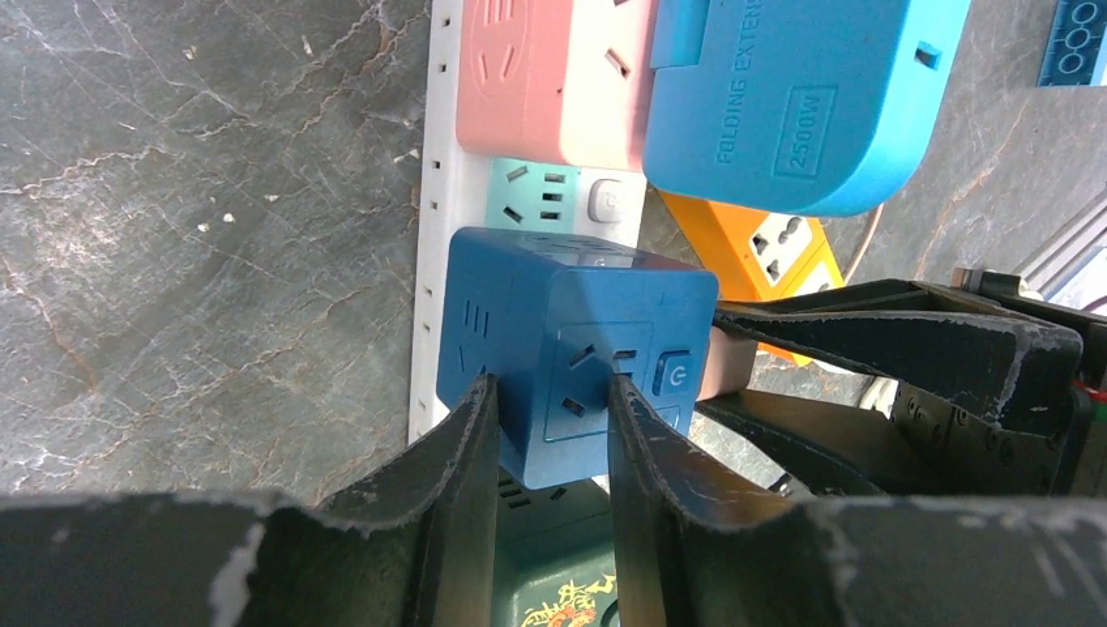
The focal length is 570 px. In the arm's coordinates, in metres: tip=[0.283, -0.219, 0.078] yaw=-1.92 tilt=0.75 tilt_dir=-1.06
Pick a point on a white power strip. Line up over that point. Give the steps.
White power strip: pixel (454, 170)
Spot straight below the gripper: (555, 385)
Error right in the picture ≈ -0.004 m
Error up in the picture ≈ 0.052 m
Picture right, in the arm's axes = (cos(yaw), sin(yaw)) = (cos(-1.92), sin(-1.92)) = (-0.342, -0.940)
Picture up, in the arm's axes = (-sin(yaw), cos(yaw)) = (0.940, -0.342)
Move = error right · picture right + error up · picture up = -0.004 · (-0.342, -0.940) + 0.052 · (0.940, -0.342) = (0.050, -0.014) m
New position = tip + move = (0.283, -0.219) + (0.050, -0.014) = (0.333, -0.233) m
Length of the move = √(0.050² + (-0.014)²) = 0.052 m
Lined up before moving (within 0.02 m)? 0.052 ≥ 0.02, so no
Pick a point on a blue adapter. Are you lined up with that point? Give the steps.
Blue adapter: pixel (575, 310)
Spot straight below the gripper: (555, 385)
Error right in the picture ≈ 0.001 m
Error up in the picture ≈ 0.023 m
Picture right, in the arm's axes = (cos(yaw), sin(yaw)) = (cos(-1.92), sin(-1.92)) = (-0.342, -0.940)
Picture up, in the arm's axes = (-sin(yaw), cos(yaw)) = (0.940, -0.342)
Move = error right · picture right + error up · picture up = 0.001 · (-0.342, -0.940) + 0.023 · (0.940, -0.342) = (0.021, -0.009) m
New position = tip + move = (0.283, -0.219) + (0.021, -0.009) = (0.304, -0.228) m
Length of the move = √(0.021² + (-0.009)²) = 0.023 m
Lined up (within 0.02 m)? 0.023 ≥ 0.02, so no
